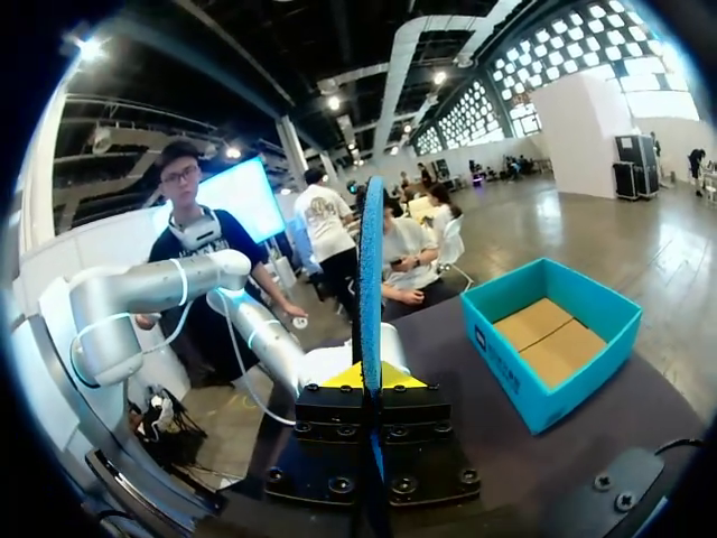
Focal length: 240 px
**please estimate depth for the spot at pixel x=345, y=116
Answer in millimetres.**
approx. 6094 mm

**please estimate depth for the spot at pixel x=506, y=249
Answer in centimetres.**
approx. 283.3 cm

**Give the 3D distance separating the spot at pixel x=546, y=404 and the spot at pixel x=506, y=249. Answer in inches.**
approx. 120.6 in

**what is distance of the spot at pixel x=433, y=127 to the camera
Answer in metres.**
approx. 6.493 m

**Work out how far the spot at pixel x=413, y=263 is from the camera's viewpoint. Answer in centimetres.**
approx. 140.3 cm

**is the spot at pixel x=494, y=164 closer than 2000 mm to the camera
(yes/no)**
no

